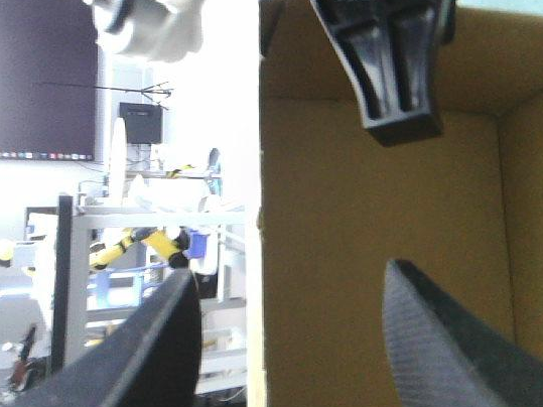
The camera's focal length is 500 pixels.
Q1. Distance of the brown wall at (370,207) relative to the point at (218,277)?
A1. 2.41 m

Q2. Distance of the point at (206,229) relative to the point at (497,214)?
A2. 2.29 m

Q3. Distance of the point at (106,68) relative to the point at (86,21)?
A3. 0.49 m

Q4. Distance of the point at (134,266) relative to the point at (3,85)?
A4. 2.30 m

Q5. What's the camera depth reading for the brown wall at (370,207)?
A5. 0.30 m

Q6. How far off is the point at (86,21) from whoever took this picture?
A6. 4.99 m

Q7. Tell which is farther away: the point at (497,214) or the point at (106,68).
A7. The point at (106,68)

